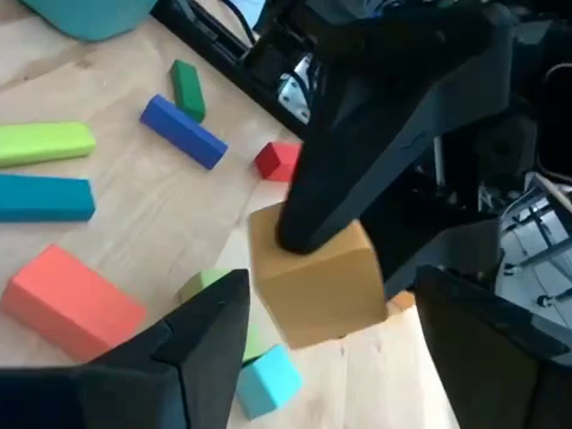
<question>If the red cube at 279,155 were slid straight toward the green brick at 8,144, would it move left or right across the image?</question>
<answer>left</answer>
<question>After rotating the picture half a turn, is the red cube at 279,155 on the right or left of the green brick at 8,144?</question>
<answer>left</answer>
